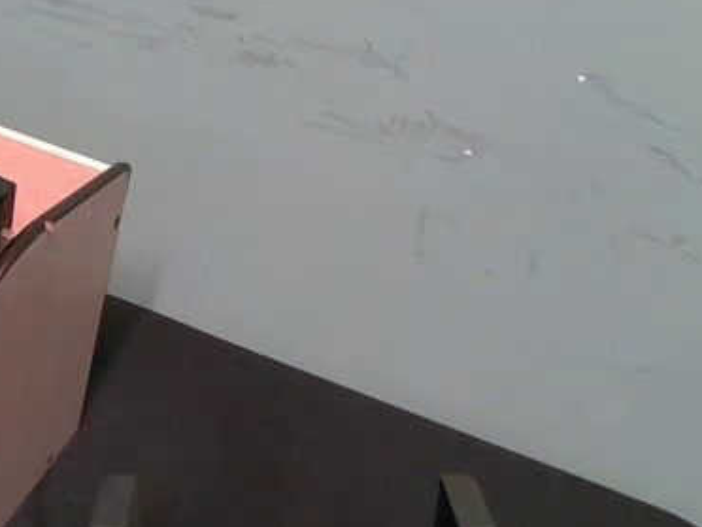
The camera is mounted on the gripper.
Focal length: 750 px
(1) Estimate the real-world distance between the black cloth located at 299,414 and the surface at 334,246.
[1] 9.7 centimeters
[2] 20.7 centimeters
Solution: [1]
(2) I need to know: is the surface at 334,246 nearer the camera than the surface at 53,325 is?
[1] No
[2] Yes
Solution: [1]
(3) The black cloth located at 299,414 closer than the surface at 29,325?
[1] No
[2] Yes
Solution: [1]
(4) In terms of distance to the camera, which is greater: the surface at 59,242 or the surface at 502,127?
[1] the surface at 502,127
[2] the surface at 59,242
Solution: [1]
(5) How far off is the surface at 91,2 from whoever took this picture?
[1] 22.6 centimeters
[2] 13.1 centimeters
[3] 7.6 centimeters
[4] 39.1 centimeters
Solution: [4]
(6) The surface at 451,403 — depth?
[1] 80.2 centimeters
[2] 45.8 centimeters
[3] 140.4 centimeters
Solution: [2]
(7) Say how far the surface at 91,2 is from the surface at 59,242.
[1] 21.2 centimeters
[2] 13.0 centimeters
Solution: [1]
